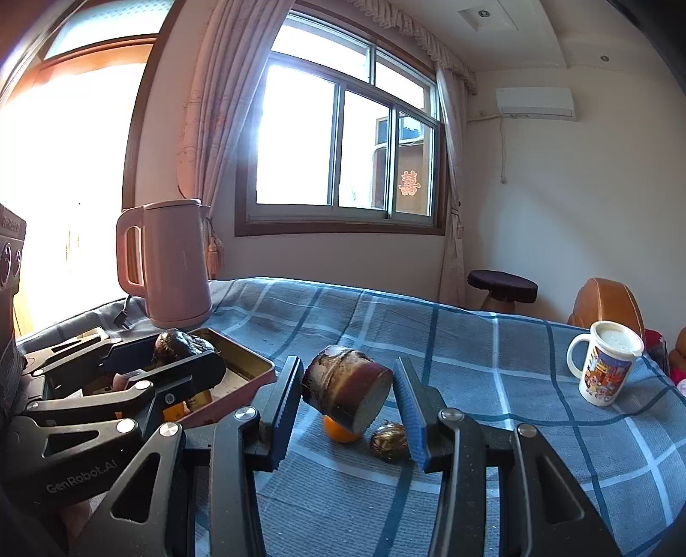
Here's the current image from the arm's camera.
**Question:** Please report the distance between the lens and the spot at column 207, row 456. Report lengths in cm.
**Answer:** 6.2 centimetres

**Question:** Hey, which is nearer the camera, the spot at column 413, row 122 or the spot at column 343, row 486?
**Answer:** the spot at column 343, row 486

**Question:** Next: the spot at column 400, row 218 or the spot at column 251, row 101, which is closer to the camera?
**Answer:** the spot at column 251, row 101

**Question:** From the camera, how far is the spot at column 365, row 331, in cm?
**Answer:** 39.8 centimetres

